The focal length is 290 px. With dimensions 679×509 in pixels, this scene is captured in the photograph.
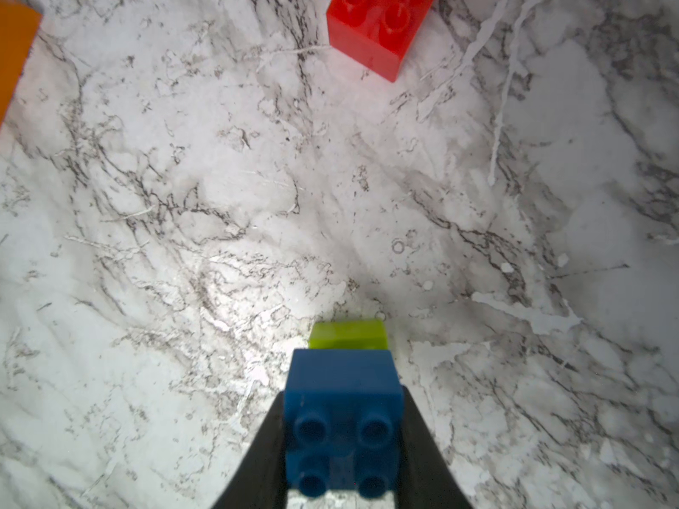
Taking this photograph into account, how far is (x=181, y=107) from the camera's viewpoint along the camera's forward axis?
0.125 meters

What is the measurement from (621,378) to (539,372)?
36 mm

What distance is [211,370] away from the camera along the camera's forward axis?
13.9 cm

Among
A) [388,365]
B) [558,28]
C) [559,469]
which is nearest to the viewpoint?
[388,365]

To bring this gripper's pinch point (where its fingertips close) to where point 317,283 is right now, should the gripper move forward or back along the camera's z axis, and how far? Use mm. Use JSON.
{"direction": "forward", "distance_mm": 36}

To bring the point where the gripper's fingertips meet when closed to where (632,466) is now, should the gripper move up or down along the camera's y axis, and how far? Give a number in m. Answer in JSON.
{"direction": "down", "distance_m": 0.044}

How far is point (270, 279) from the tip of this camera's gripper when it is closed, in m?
0.061

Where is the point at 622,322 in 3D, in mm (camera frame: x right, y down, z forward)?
(126, 28, 130)

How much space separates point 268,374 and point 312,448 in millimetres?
74

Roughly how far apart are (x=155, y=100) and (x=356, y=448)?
0.149 m

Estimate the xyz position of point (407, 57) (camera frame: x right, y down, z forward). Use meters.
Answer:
(0.029, -0.078, 0.119)

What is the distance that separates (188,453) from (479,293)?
16.0 centimetres

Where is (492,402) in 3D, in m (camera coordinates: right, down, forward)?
(0.072, 0.065, 0.136)

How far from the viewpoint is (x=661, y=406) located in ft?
0.438

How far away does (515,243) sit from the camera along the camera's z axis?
127mm

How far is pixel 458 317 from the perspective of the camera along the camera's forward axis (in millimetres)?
132

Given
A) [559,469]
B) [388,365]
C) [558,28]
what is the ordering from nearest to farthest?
[388,365] < [558,28] < [559,469]

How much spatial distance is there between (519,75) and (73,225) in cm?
21.0

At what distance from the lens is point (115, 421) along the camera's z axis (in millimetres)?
144

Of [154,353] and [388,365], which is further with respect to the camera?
[154,353]

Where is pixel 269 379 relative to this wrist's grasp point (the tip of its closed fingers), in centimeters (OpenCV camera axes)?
(-3.3, 0.8, 4.2)

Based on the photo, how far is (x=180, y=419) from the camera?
143mm

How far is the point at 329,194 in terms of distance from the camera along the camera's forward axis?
127 mm

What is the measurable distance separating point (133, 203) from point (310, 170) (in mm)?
84

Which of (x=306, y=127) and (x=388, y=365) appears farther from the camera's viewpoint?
(x=306, y=127)

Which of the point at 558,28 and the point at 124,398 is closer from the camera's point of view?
the point at 558,28

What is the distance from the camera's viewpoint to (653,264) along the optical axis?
126 mm
